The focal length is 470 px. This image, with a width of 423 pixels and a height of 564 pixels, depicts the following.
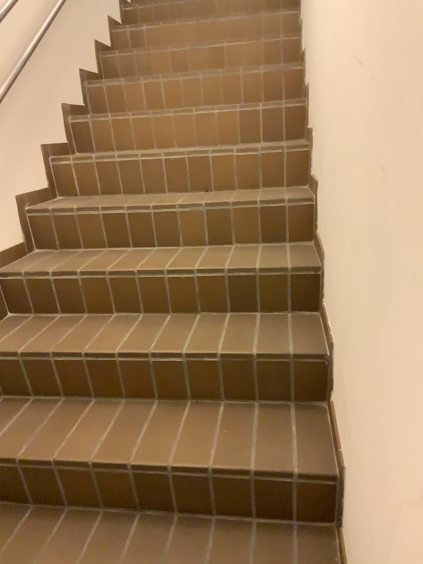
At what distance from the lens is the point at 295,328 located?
1.51m

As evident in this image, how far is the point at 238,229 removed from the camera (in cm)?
183

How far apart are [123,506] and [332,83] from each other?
4.15ft

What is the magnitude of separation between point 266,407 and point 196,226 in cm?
78

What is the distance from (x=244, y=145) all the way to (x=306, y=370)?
1.13m

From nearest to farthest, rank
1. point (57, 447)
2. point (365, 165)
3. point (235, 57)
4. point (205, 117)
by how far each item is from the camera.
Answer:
point (365, 165), point (57, 447), point (205, 117), point (235, 57)

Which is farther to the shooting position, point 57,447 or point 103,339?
point 103,339

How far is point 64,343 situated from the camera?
1.51 metres

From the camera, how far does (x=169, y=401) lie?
58.0 inches

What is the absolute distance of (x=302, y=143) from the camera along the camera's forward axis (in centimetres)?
210

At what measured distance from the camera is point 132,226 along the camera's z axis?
6.21 feet

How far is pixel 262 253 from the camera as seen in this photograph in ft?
5.61

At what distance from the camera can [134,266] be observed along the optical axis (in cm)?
169

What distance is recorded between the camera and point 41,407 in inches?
58.5

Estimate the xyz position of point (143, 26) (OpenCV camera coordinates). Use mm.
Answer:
(-450, -1665, 3125)

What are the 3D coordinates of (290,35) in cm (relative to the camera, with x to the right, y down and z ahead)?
(49, -146, 284)

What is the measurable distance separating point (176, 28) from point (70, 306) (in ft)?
7.30

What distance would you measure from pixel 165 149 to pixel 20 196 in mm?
654

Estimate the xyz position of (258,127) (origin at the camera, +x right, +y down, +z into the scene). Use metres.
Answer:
(0.22, -0.70, 2.21)

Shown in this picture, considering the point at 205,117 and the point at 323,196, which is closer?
the point at 323,196

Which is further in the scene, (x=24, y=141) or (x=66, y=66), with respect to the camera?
(x=66, y=66)

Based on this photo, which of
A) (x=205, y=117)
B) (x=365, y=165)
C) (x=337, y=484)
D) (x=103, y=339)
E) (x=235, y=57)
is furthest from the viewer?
(x=235, y=57)

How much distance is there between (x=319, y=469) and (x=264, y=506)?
0.63 ft
